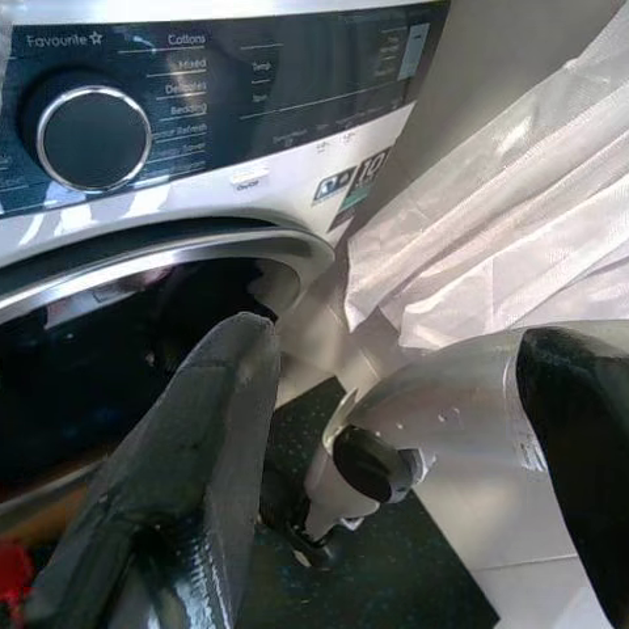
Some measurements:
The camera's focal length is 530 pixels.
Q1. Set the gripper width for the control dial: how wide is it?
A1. 2.4 inches.

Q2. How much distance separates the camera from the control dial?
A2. 9.2 inches.

